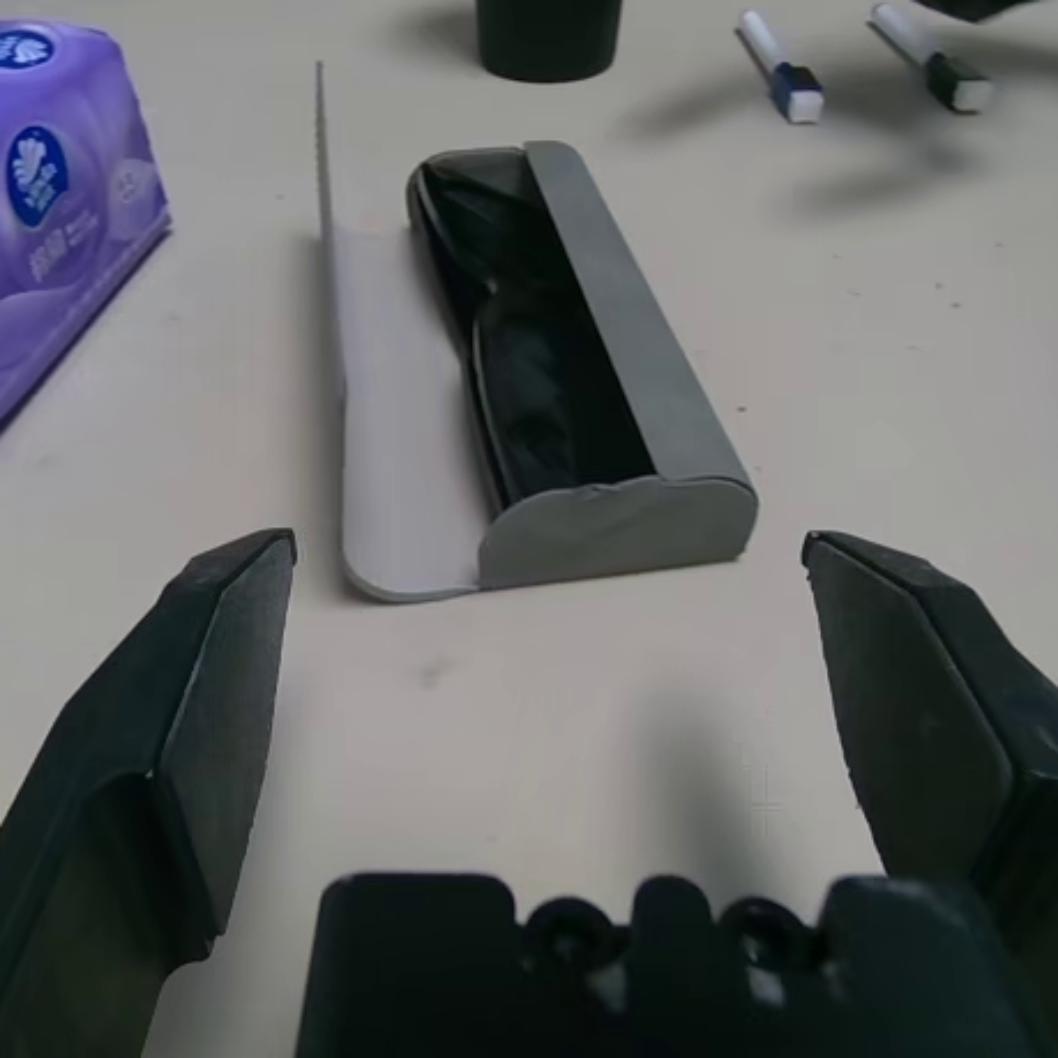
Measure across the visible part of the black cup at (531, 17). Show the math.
True size ≈ 5.9 cm
Opposite edges: (478, 17), (618, 17)
Size in the image = 618 - 478 = 140 px
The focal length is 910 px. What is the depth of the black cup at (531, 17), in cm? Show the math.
Depth = focal length · true size / size in the image = 910 · 5.9 / 140 = 38.4 cm
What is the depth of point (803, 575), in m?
0.188
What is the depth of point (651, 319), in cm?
21.4
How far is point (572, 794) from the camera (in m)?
0.155
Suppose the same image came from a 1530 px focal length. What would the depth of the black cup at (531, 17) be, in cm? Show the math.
Depth = focal length · true size / size in the image = 1530 · 5.9 / 140 = 64.5 cm
